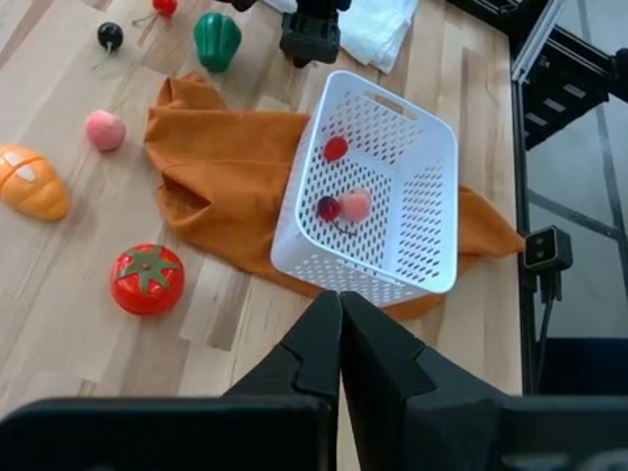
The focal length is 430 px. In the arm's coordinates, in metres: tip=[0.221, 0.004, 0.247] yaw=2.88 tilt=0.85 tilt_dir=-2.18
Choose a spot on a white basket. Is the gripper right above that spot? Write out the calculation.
White basket: at (414, 241)
Going straight down, the gripper lands at: (200, 394)
Error right in the image ≈ 0.188 m
Error up in the image ≈ 0.147 m
Image right, in the arm's axes = (cos(yaw), sin(yaw)) = (cos(2.88), sin(2.88)) = (-0.966, 0.259)
Image up, in the arm's axes = (-sin(yaw), cos(yaw)) = (-0.259, -0.966)
Move = error right × image right + error up × image up = 0.188 × (-0.966, 0.259) + 0.147 × (-0.259, -0.966) = (-0.220, -0.093) m
Goal = tip + move = (0.221, 0.004) + (-0.220, -0.093) = (0.001, -0.089) m
Length of the move = √((-0.220)² + (-0.093)²) = 0.239 m
Lined up (within 0.02 m)? 0.239 ≥ 0.02, so no
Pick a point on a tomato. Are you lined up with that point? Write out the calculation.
Tomato: at (149, 274)
Going straight down, the gripper lands at: (200, 394)
Error right in the image ≈ -0.052 m
Error up in the image ≈ 0.077 m
Image right, in the arm's axes = (cos(yaw), sin(yaw)) = (cos(2.88), sin(2.88)) = (-0.966, 0.259)
Image up, in the arm's axes = (-sin(yaw), cos(yaw)) = (-0.259, -0.966)
Move = error right × image right + error up × image up = -0.052 × (-0.966, 0.259) + 0.077 × (-0.259, -0.966) = (0.030, -0.088) m
Goal = tip + move = (0.221, 0.004) + (0.030, -0.088) = (0.251, -0.084) m
Length of the move = √(0.030² + (-0.088)²) = 0.093 m
Lined up (within 0.02 m)? 0.093 ≥ 0.02, so no
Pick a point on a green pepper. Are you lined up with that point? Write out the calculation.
Green pepper: at (216, 30)
Going straight down, the gripper lands at: (200, 394)
Error right in the image ≈ -0.027 m, ignoring height (the point only appears right of the landing spot because of the viewpoint)
Error up in the image ≈ 0.345 m
Image right, in the arm's axes = (cos(yaw), sin(yaw)) = (cos(2.88), sin(2.88)) = (-0.966, 0.259)
Image up, in the arm's axes = (-sin(yaw), cos(yaw)) = (-0.259, -0.966)
Move = error right × image right + error up × image up = -0.027 × (-0.966, 0.259) + 0.345 × (-0.259, -0.966) = (-0.063, -0.340) m
Goal = tip + move = (0.221, 0.004) + (-0.063, -0.340) = (0.158, -0.336) m
Length of the move = √((-0.063)² + (-0.340)²) = 0.346 m
Lined up (within 0.02 m)? 0.346 ≥ 0.02, so no
